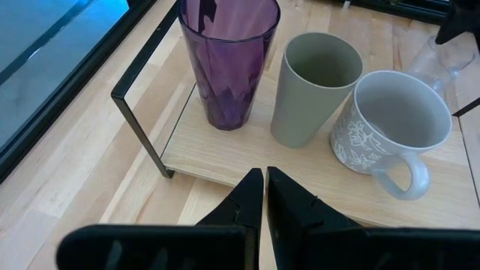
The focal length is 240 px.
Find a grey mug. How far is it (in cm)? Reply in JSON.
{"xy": [320, 70], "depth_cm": 26.5}
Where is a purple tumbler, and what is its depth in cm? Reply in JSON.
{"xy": [229, 26], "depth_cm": 26.1}
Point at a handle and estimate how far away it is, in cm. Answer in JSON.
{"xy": [415, 191], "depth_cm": 22.1}
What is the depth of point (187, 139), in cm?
31.8
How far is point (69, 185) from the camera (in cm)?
31.9
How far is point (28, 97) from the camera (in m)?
1.339
